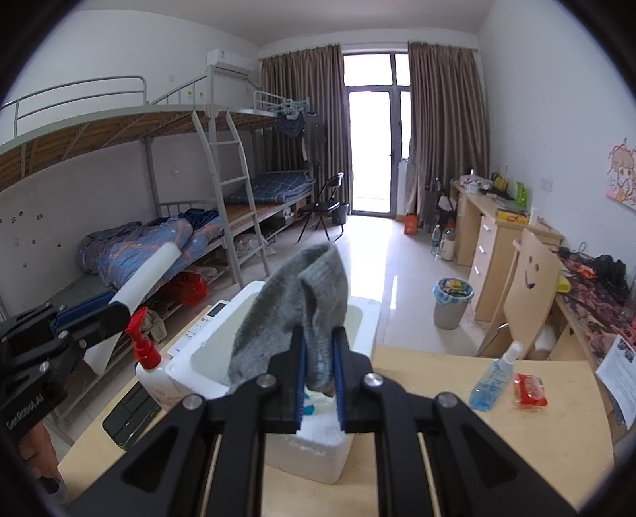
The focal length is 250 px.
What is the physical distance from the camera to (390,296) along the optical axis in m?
1.82

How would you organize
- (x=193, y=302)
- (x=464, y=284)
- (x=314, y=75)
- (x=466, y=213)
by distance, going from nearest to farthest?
1. (x=464, y=284)
2. (x=193, y=302)
3. (x=466, y=213)
4. (x=314, y=75)

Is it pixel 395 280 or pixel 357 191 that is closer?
pixel 395 280

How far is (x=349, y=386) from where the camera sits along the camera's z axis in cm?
7.6

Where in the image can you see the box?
(357, 329)

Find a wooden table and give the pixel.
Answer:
[530,441]

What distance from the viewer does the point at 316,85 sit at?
2.79m

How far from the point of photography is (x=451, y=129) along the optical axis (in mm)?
2482

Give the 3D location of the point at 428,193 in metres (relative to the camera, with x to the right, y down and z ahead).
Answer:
(1.372, -0.967, 2.691)

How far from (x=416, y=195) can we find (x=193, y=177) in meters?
2.89

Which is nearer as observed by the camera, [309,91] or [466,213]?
[466,213]

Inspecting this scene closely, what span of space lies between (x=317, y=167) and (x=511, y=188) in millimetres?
2609

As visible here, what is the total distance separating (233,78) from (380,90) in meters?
2.12

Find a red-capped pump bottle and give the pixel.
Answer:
(149, 365)

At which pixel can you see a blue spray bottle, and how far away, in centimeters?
[492,377], 24.7 centimeters

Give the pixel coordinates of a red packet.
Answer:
(531, 390)

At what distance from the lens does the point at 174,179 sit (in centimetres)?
219.5

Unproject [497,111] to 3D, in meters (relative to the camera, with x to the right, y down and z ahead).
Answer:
(2.157, -1.912, 1.837)

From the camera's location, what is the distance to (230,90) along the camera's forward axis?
8.383 ft

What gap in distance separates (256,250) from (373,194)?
2.27 metres

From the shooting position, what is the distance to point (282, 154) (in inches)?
137.16

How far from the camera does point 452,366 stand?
1.159ft

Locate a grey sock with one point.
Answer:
(294, 302)
